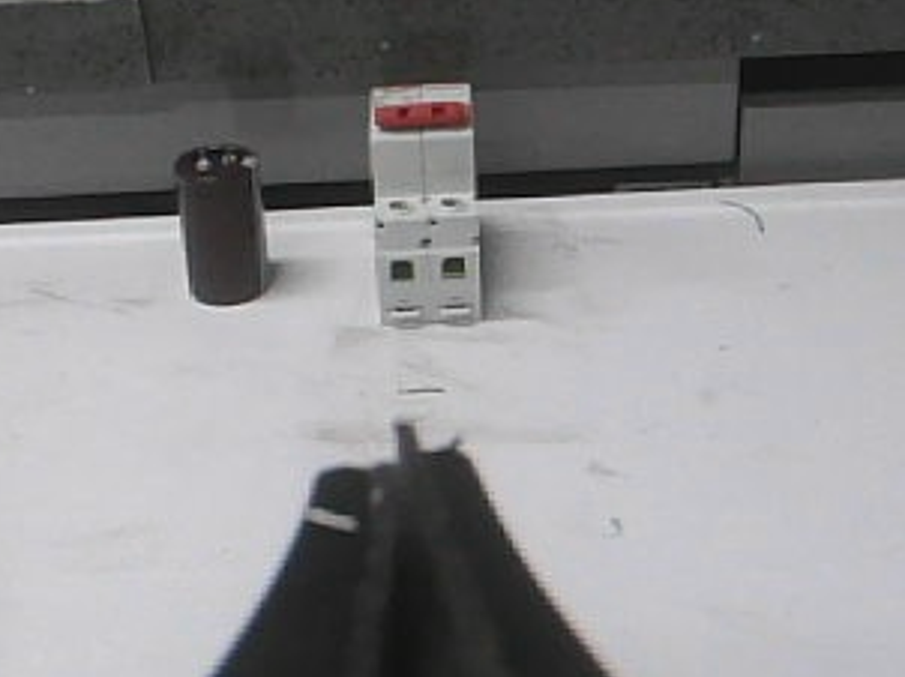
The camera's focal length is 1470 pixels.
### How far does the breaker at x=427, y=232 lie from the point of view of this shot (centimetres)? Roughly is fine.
The depth is 49 cm.

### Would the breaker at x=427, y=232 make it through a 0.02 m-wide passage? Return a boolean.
false

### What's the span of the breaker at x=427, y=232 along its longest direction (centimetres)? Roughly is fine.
8 cm end to end.

